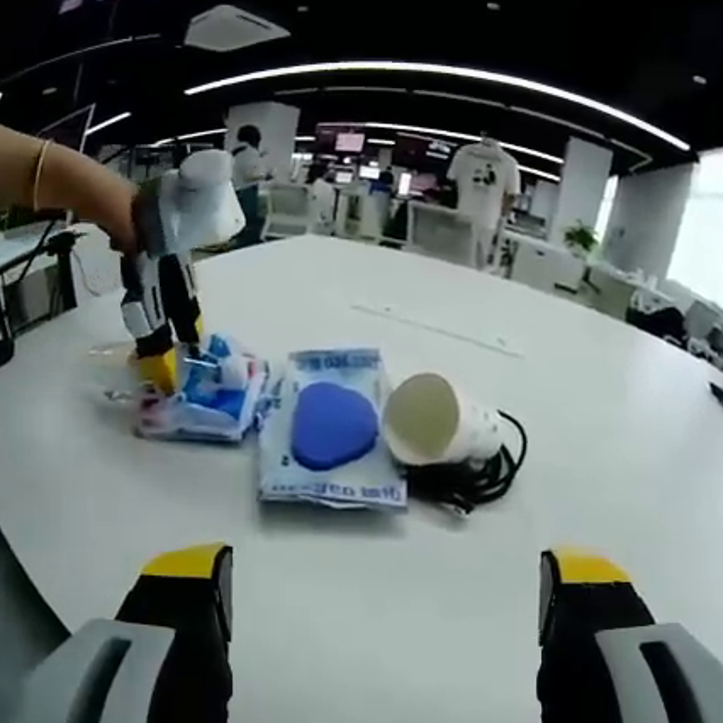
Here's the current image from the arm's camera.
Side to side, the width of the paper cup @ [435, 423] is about 6.1 cm.
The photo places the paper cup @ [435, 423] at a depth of 25.0 cm.
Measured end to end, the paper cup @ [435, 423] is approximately 9.2 cm.
